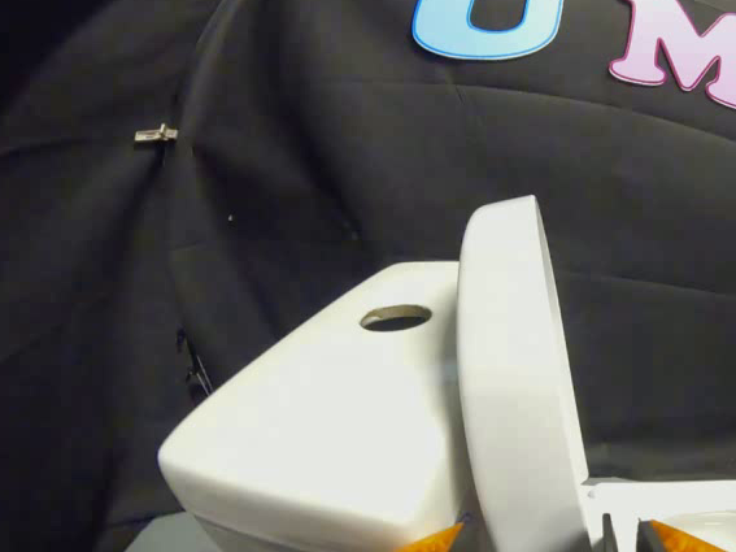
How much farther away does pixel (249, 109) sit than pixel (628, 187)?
7.3 in.

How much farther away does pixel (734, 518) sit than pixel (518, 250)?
5.7 in.

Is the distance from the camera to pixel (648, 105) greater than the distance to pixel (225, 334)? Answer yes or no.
No.

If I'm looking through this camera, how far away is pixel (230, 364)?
39.8 in.

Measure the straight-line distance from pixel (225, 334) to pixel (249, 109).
22.3 in.

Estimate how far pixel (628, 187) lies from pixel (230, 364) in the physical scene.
38.5 in.

